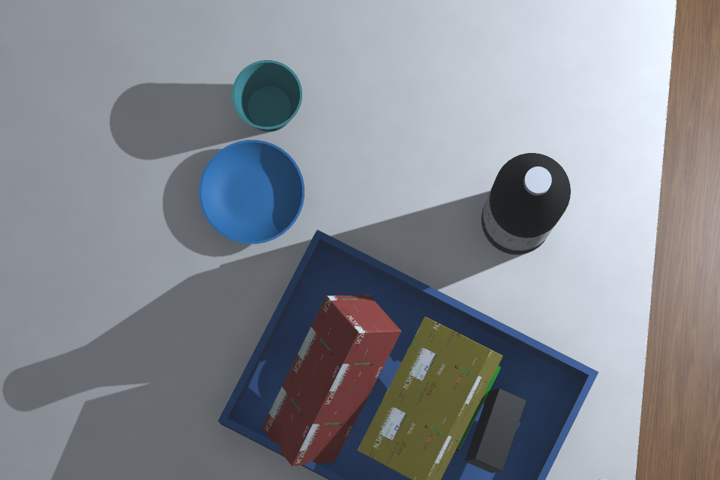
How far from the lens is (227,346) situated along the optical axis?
2787 millimetres

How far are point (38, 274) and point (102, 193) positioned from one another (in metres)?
0.128

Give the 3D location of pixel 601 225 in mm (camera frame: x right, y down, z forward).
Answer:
(300, -18, 2811)

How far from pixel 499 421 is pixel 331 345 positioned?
232 mm

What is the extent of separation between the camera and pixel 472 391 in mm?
2646

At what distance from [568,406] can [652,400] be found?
67.4 cm

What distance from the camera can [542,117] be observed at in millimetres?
2829

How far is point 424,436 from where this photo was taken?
2.642 meters

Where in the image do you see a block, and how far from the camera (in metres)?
(495, 430), 2.697 metres

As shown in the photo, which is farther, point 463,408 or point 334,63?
point 334,63

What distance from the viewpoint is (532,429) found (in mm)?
2774

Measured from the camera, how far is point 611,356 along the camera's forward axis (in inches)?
109.82

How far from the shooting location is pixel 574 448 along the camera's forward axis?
2.774 m

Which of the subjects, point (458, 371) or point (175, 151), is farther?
point (175, 151)

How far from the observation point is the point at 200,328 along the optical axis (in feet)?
9.152

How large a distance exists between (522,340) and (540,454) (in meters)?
0.154

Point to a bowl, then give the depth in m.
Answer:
[251, 191], 2.809 m

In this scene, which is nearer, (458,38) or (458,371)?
(458,371)

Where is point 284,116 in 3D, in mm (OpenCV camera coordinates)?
(-94, -154, 2822)
